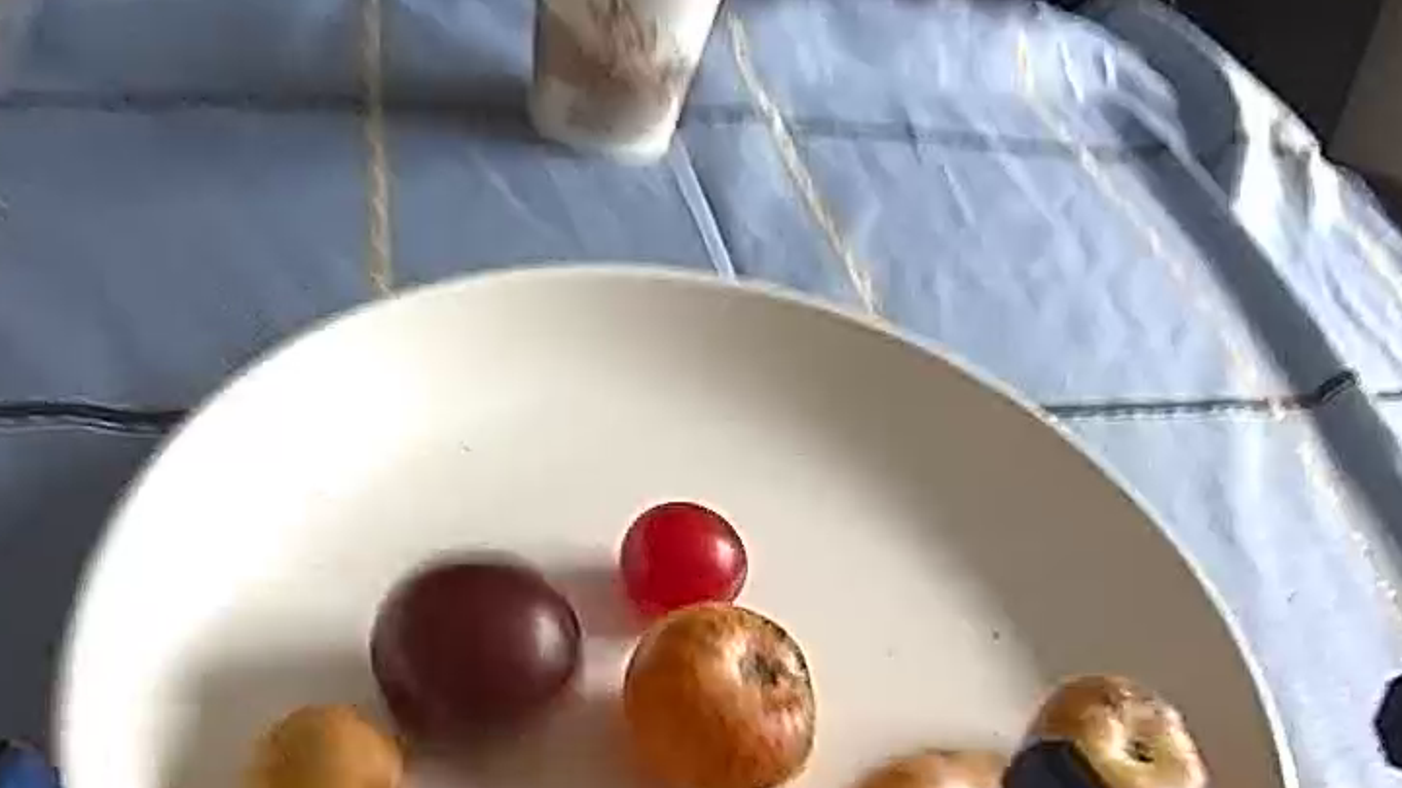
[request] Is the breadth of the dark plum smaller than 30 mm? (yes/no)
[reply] No.
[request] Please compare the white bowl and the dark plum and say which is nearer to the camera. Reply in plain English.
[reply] Looks like the dark plum.
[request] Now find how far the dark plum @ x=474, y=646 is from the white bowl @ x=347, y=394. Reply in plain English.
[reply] Roughly 80 mm.
